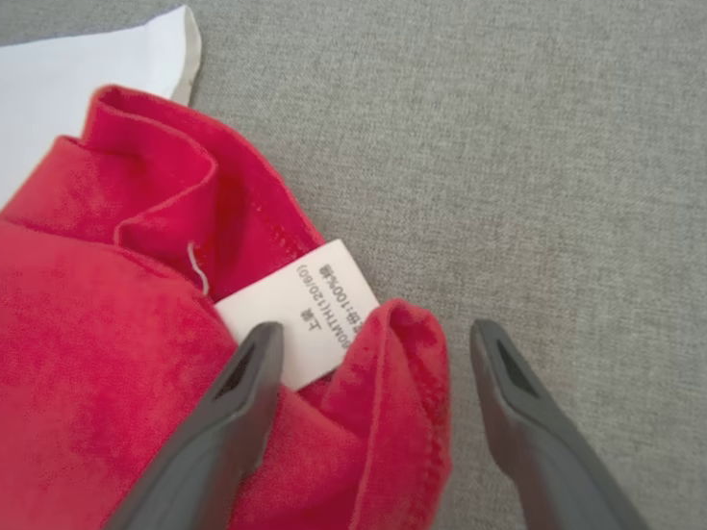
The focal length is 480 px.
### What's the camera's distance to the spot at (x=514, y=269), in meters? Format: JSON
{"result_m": 0.120}

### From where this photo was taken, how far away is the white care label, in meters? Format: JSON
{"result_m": 0.102}

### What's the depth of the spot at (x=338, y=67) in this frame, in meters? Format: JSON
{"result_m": 0.152}

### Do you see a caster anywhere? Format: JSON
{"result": false}

